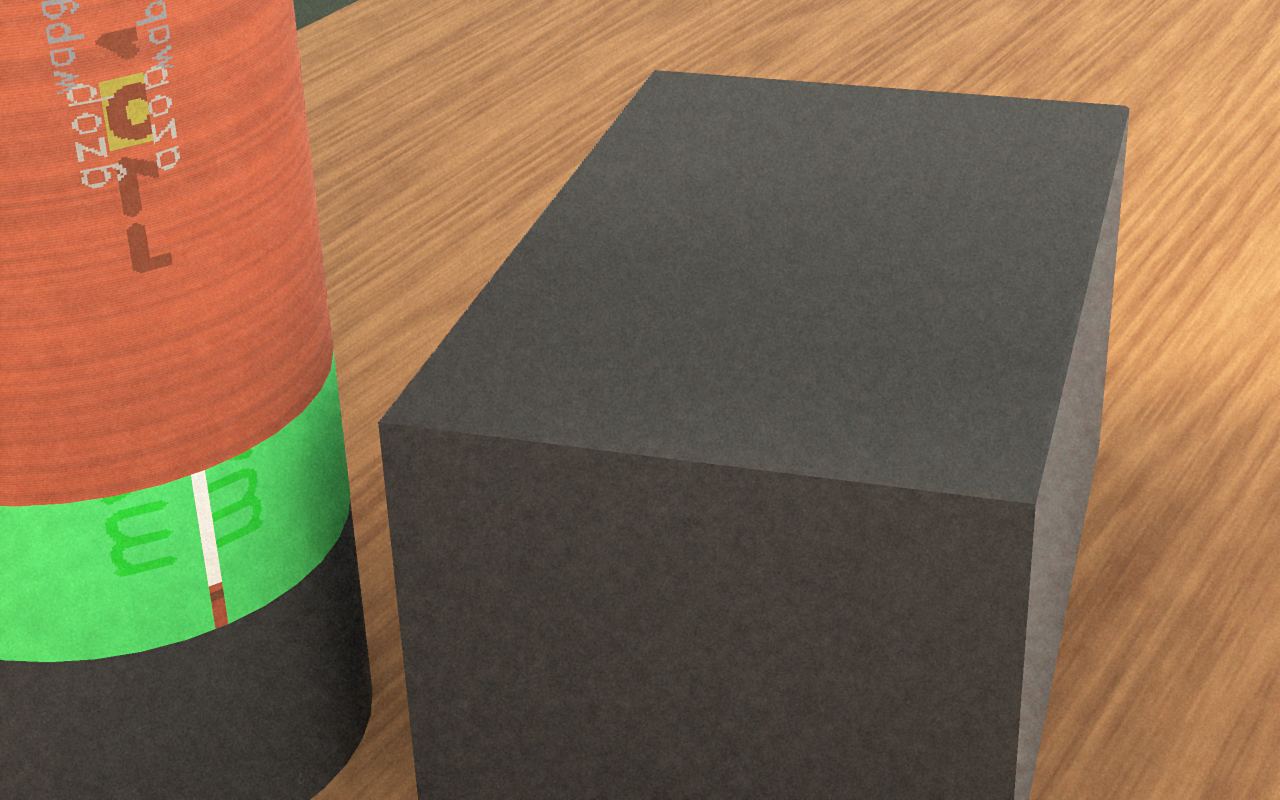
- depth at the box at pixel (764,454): 283 mm.
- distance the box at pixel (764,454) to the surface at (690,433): 12 mm.
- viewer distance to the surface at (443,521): 301 mm.
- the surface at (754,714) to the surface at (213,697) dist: 81 mm.
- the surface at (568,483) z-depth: 291 mm.
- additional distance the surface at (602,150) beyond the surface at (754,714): 74 mm.
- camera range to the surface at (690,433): 289 mm.
